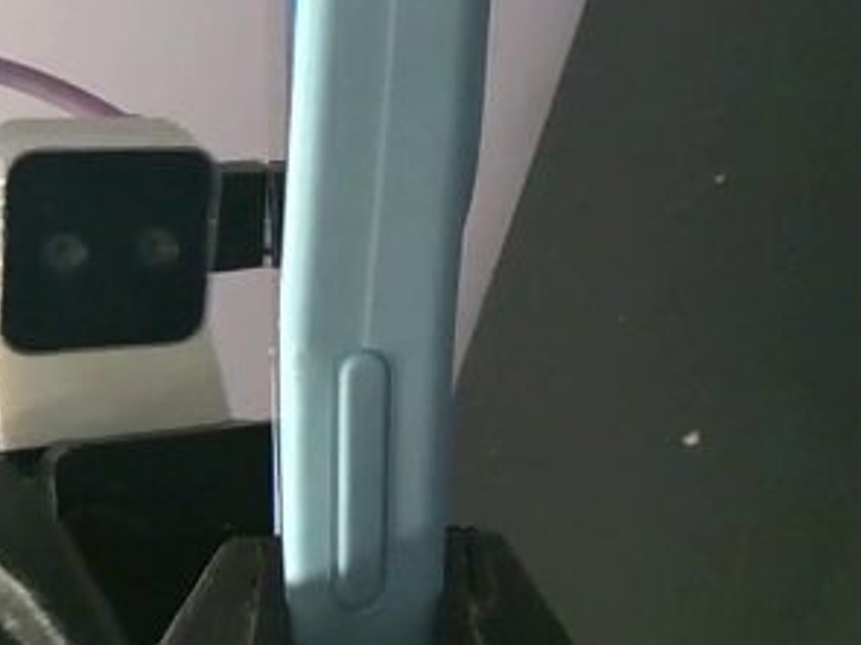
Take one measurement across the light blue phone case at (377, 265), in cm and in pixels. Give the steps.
True span ~ 1.2 cm
Opposite edges: (283, 264), (458, 266)
Span in the image = sqrt((458 - 283)**2 + (266 - 264)**2) = 175 px
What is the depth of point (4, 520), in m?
0.18
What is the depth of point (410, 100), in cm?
7.4
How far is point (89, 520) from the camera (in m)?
0.19
